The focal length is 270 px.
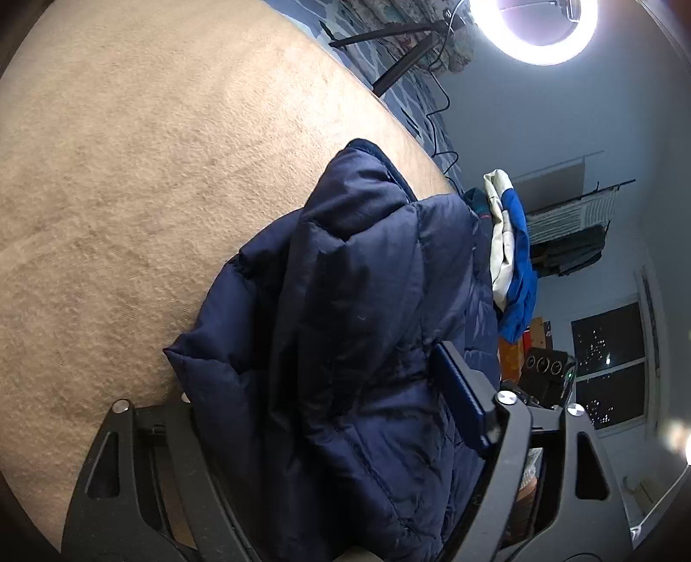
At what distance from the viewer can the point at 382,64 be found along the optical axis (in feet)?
1.66

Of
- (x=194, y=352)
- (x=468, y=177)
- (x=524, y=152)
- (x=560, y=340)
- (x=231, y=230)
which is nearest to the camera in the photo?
(x=194, y=352)

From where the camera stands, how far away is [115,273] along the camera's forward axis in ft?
0.23

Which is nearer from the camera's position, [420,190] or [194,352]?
[194,352]

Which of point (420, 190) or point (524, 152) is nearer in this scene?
point (420, 190)

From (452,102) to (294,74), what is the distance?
1514 millimetres

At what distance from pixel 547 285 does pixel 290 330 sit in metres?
3.44

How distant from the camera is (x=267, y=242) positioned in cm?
10.2

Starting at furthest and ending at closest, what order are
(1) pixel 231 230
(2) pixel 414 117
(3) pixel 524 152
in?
(3) pixel 524 152, (2) pixel 414 117, (1) pixel 231 230

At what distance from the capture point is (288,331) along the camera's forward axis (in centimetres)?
8.6

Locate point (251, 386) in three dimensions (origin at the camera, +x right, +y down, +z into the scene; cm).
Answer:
(-3.2, 3.8, 8.4)

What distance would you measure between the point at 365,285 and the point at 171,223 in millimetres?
80

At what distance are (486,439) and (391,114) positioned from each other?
425mm

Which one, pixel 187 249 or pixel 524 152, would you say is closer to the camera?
pixel 187 249

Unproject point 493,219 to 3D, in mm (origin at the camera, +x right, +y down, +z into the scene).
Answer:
(289, -108, 448)

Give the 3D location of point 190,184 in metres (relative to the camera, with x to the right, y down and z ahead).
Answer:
(-0.068, -0.041, 0.101)

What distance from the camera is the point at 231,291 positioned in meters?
0.09

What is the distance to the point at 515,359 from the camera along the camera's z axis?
1474 mm

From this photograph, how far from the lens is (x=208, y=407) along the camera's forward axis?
0.07 m

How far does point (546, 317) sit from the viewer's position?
245.0 centimetres

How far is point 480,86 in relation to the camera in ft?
3.61

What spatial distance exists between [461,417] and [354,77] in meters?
0.40

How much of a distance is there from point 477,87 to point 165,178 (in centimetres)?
168.5
